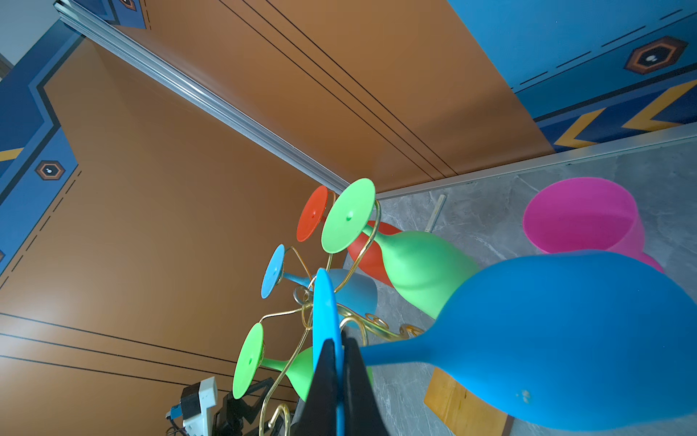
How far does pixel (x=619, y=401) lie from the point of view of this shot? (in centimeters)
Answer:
Approx. 9.4 cm.
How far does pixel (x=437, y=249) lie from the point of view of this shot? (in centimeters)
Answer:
Approx. 24.6 cm.
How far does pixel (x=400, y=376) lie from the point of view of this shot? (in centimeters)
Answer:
Approx. 50.2 cm.
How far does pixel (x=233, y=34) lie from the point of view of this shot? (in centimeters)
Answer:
Approx. 49.8 cm.
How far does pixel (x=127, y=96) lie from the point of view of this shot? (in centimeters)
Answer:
Approx. 64.6 cm.
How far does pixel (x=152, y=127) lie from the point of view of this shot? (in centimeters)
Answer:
Approx. 66.8 cm.
